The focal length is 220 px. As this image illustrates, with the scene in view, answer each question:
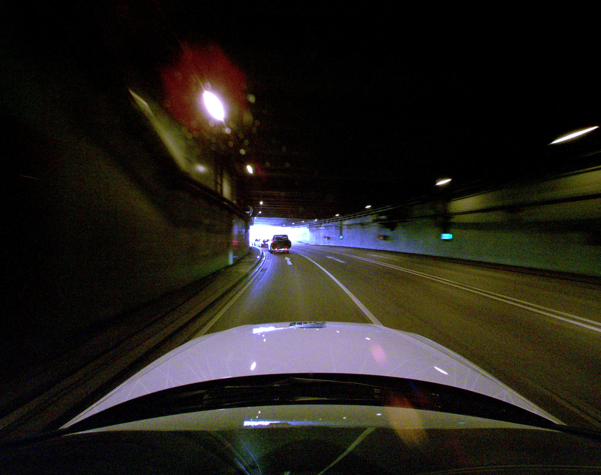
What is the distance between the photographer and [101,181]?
153 inches

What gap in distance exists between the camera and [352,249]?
24.7 m

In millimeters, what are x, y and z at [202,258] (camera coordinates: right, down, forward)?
(-3660, 805, 8053)

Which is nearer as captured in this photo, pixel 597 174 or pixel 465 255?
pixel 597 174

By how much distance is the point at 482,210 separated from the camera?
1132 cm

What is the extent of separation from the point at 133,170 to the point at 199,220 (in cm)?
316

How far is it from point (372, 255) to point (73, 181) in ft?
54.2

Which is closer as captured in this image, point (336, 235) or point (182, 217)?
point (182, 217)

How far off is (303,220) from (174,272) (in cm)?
4078

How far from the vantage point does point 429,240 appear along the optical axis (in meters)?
16.2

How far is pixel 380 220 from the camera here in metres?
22.6

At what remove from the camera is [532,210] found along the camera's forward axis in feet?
30.9

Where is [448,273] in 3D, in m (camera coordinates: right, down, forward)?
(5.65, 1.43, 8.82)

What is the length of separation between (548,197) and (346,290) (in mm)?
9231

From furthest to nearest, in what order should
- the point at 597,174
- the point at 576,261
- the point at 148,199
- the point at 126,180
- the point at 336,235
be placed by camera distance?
1. the point at 336,235
2. the point at 576,261
3. the point at 597,174
4. the point at 148,199
5. the point at 126,180

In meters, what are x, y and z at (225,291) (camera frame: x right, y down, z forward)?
(-2.26, 1.56, 6.45)

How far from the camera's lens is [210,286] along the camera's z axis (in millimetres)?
7041

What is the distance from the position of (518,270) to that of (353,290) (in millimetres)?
7261

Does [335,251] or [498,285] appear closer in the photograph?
[498,285]

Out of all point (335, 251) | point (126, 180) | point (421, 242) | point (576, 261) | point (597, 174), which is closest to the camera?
point (126, 180)

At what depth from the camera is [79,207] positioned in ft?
11.4

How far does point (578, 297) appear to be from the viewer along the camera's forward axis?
16.7ft

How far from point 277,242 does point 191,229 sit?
1320 cm
